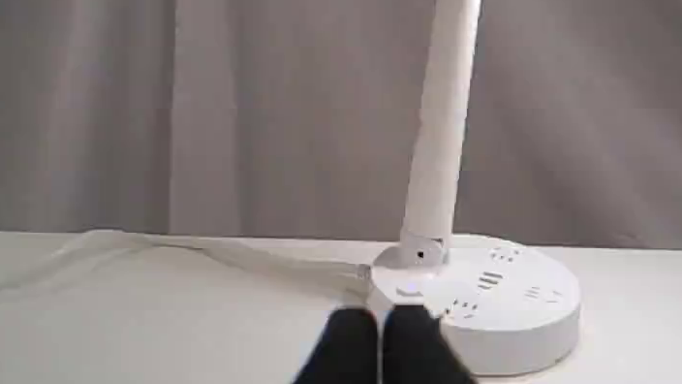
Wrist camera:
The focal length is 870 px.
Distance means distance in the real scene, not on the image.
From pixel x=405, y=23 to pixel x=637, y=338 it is 90cm.
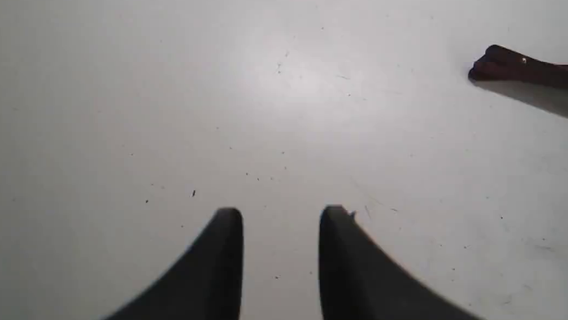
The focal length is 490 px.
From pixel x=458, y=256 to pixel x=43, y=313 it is 26cm.
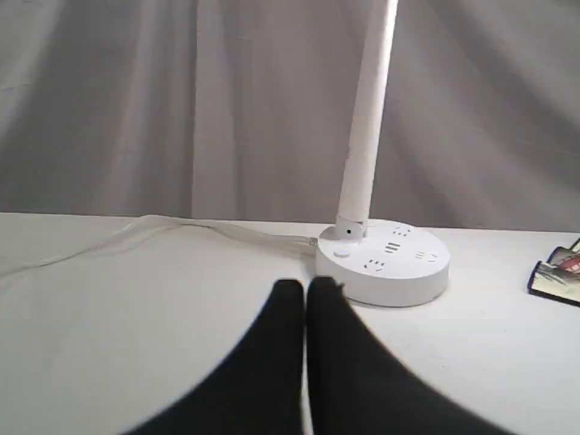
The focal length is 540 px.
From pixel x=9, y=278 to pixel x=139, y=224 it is 17cm.
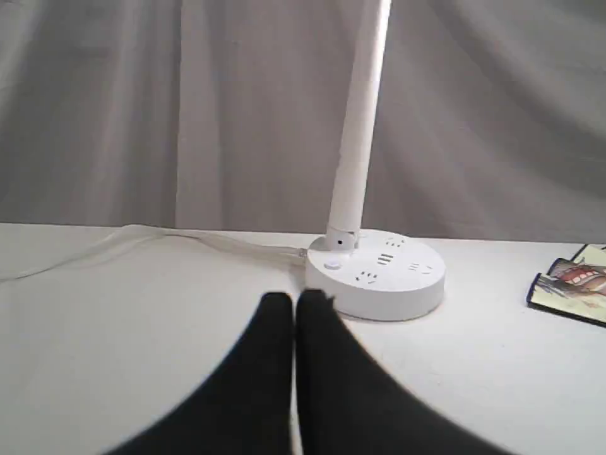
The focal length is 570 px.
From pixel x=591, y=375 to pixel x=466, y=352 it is 10cm.
